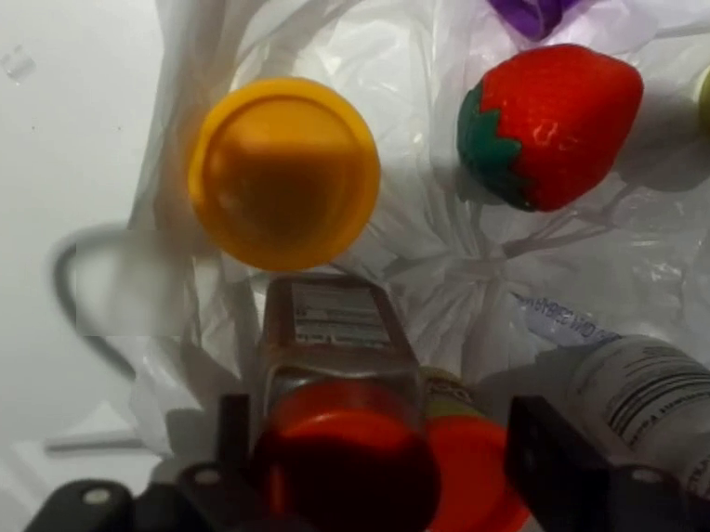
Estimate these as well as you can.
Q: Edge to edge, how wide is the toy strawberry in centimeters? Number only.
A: 4.4
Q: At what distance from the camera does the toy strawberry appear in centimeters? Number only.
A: 18.5
